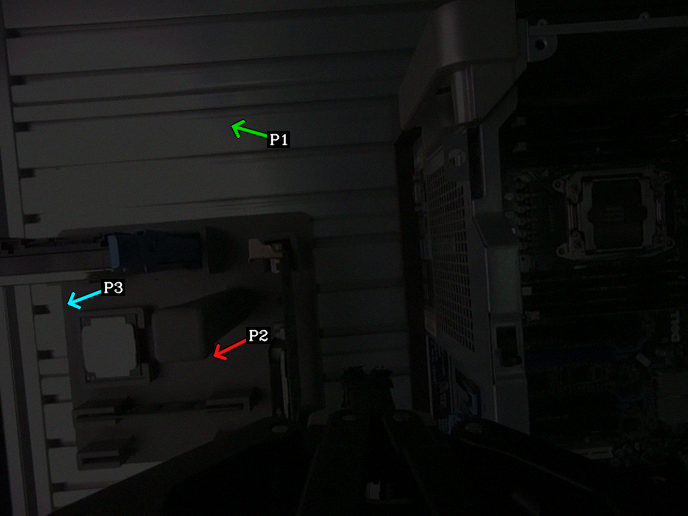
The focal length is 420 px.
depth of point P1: 14.4 inches
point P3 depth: 14.3 inches
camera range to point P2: 14.5 inches
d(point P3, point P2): 5.3 inches
